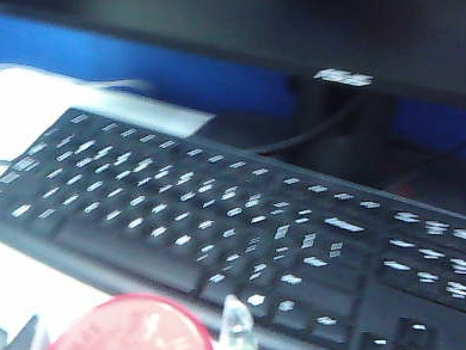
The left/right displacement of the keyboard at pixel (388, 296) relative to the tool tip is 13.4 cm right.
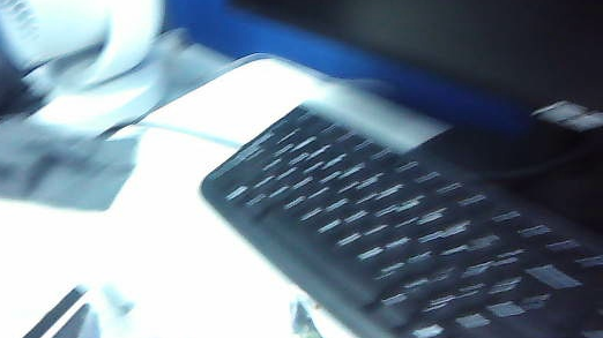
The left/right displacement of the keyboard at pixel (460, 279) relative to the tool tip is 15.1 cm right.
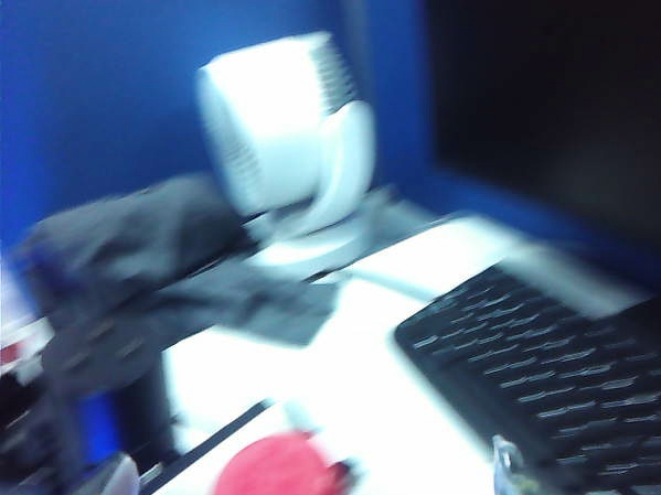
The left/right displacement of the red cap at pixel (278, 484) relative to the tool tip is 1.1 cm left.
